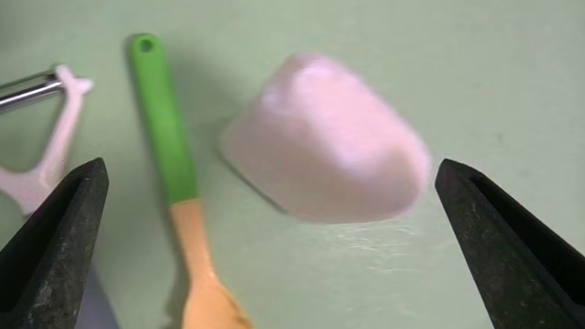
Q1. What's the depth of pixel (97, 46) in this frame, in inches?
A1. Maybe 7.8 inches.

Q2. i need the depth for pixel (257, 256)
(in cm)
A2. Roughly 21.7 centimetres from the viewpoint.

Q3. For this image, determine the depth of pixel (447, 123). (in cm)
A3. That's 24.3 centimetres.

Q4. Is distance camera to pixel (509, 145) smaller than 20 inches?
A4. Yes

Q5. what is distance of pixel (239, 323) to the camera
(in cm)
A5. Its depth is about 20.6 centimetres.

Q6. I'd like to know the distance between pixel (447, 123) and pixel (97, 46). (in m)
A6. I'd say 0.179 metres.

